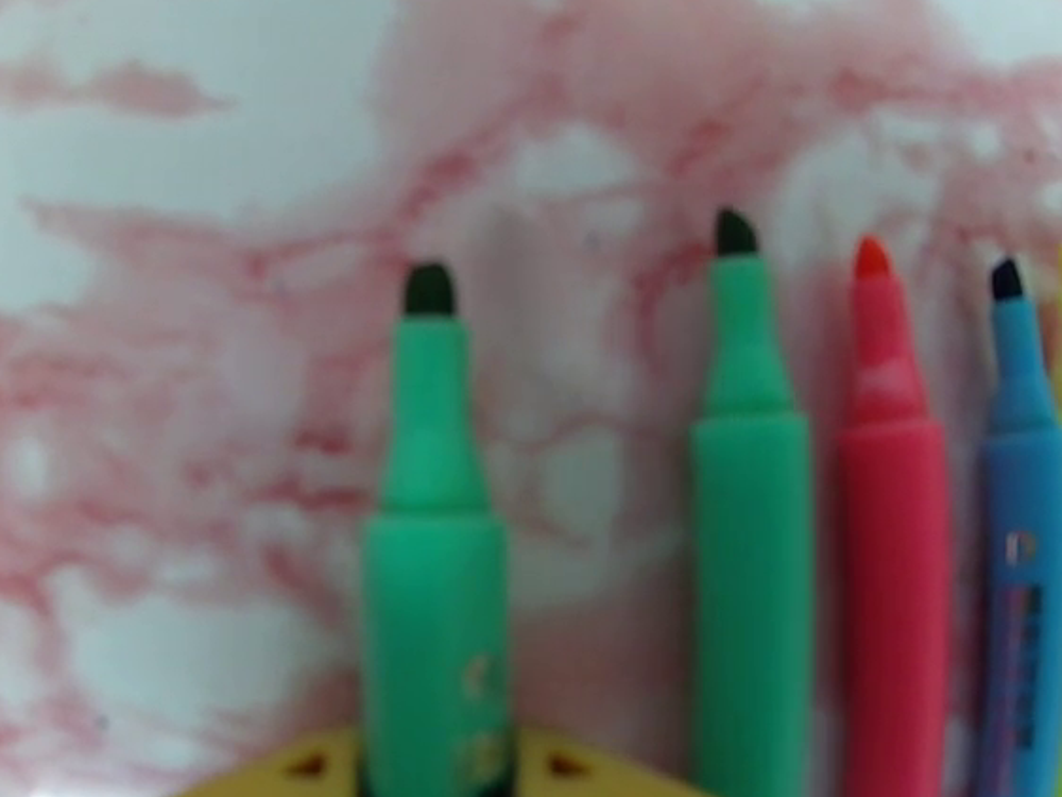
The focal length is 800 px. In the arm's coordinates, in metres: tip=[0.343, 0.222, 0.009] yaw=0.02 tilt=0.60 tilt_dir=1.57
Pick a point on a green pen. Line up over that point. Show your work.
Green pen: pixel (431, 592)
Spot straight below the gripper: (468, 774)
Gap right in the picture ≈ -0.003 m
Gap up in the picture ≈ 0.026 m
Picture right, in the arm's axes = (cos(yaw), sin(yaw)) = (cos(0.02), sin(0.02)) = (1.000, 0.020)
Picture up, in the arm's axes = (-sin(yaw), cos(yaw)) = (-0.020, 1.000)
Move = gap right × picture right + gap up × picture up = -0.003 × (1.000, 0.020) + 0.026 × (-0.020, 1.000) = (-0.004, 0.026) m
New position = tip + move = (0.343, 0.222) + (-0.004, 0.026) = (0.339, 0.248) m
Distance to move = √((-0.004)² + 0.026²) = 0.026 m
Lined up before the move (within 0.02 m)? 0.026 ≥ 0.02, so no
